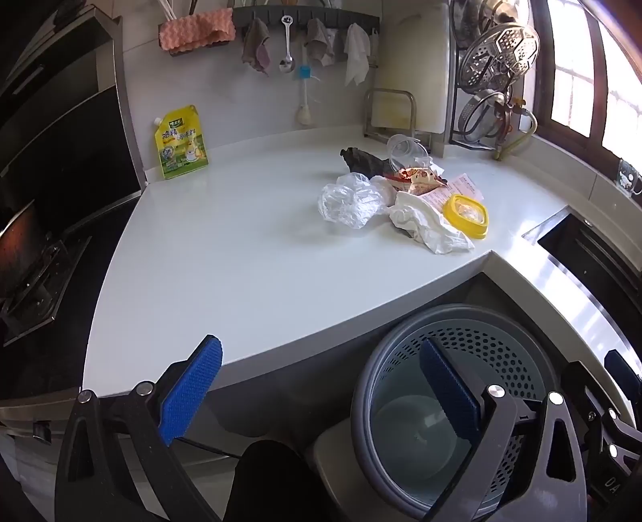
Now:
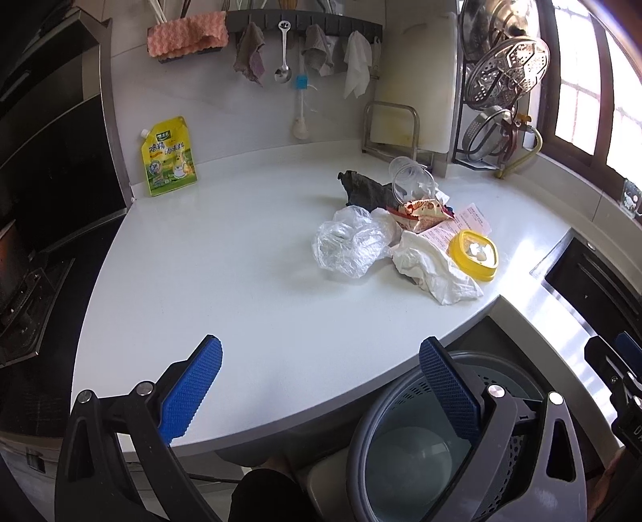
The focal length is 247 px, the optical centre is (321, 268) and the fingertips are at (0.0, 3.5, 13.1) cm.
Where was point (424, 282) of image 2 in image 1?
[418, 234]
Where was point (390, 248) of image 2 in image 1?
[387, 207]
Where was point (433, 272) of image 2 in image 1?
[426, 225]
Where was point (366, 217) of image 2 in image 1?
[365, 181]
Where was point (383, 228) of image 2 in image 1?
[380, 190]
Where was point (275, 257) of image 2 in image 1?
[284, 218]
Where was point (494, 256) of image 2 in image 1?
[485, 217]
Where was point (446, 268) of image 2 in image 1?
[438, 222]
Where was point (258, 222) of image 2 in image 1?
[268, 193]
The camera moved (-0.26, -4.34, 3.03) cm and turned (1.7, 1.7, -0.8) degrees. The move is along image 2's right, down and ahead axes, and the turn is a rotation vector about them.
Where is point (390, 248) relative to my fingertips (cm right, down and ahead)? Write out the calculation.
Match in image 1: (387, 207)
Lens distortion: too large to triangulate
Depth by eye ≈ 27.1 cm
Right of the camera ≈ 7.8 cm
Down from the camera ≈ -2.3 cm
From the fingertips = (right, down, depth) - fingertips = (7.8, -2.3, 27.1) - (0.0, 3.5, 13.1) = (7.8, -5.8, 14.0) cm
Would closing now pinch that exact spot? no
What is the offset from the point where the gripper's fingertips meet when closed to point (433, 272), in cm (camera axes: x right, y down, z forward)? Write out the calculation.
Match in image 1: (426, 225)
Lens distortion: too large to triangulate
Depth by eye ≈ 23.4 cm
Right of the camera ≈ 11.5 cm
Down from the camera ≈ 0.3 cm
From the fingertips = (right, down, depth) - fingertips = (11.5, 0.3, 23.4) - (0.0, 3.5, 13.1) = (11.5, -3.2, 10.3) cm
Would closing now pinch that exact spot? no
